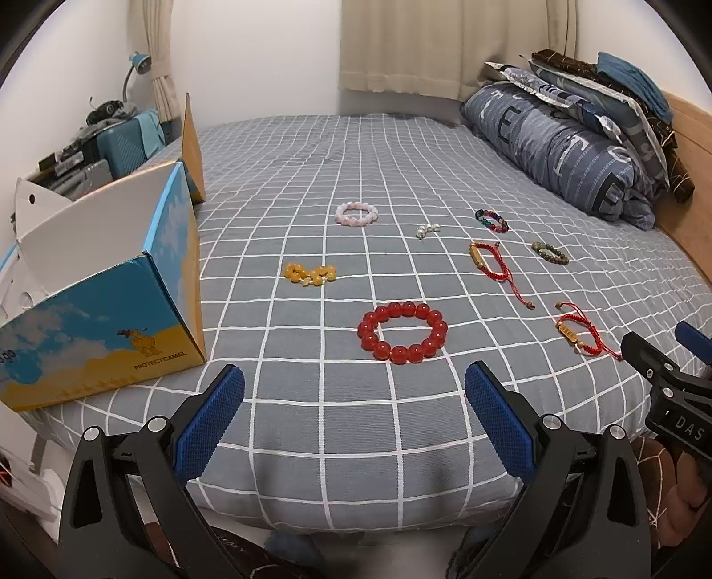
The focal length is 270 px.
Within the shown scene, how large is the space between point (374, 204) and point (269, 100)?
3.441 feet

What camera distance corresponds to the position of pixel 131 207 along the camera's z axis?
0.267 m

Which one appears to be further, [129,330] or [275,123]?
[275,123]

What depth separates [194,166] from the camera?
0.371 meters

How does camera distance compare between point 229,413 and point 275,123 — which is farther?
point 275,123

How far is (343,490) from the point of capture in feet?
0.465

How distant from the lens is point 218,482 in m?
0.138

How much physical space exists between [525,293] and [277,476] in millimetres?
306

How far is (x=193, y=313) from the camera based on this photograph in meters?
0.213

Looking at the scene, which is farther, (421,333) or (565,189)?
(565,189)

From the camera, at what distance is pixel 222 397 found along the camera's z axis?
0.088m

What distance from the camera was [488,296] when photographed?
270mm

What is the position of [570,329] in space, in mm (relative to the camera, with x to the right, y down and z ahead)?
(227, 39, 219)

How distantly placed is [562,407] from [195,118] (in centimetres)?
164.1

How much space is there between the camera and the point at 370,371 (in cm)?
19.9

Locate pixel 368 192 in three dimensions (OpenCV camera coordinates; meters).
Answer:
(0.027, -0.186, 0.484)

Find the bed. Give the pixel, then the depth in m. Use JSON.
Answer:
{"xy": [401, 446], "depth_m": 0.157}

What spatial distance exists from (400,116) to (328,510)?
1332mm

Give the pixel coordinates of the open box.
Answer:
(103, 285)
